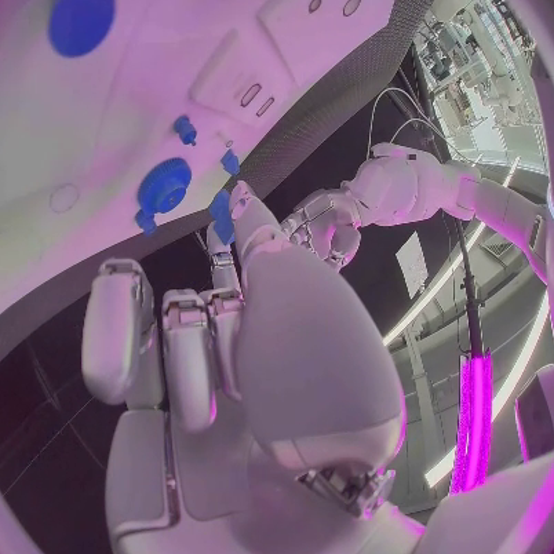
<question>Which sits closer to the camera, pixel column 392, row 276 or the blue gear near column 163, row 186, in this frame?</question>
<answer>The blue gear near column 163, row 186</answer>
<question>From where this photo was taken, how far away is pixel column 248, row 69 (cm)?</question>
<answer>10.9 cm</answer>
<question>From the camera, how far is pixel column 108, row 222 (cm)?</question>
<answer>12.9 cm</answer>
